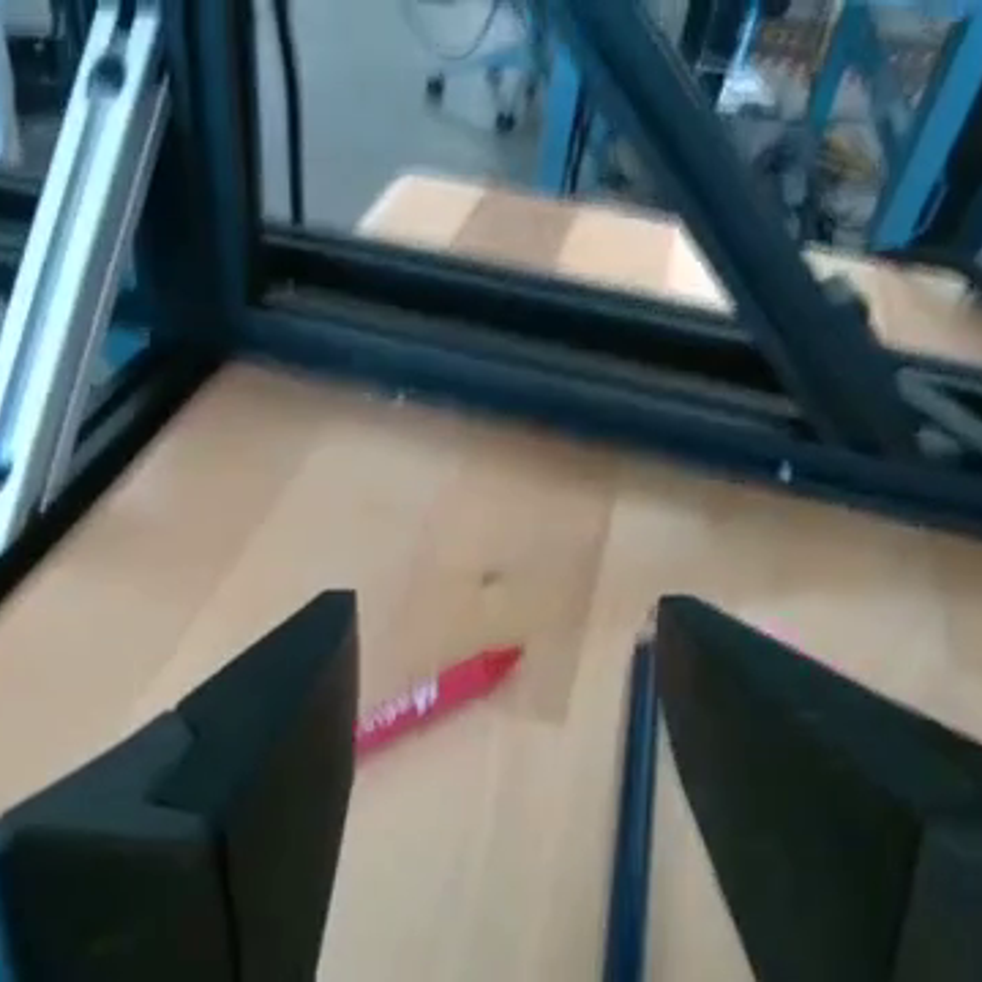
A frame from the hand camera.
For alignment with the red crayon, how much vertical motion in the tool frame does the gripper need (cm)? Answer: down 5.7
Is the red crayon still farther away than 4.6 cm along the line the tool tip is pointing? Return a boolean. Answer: true
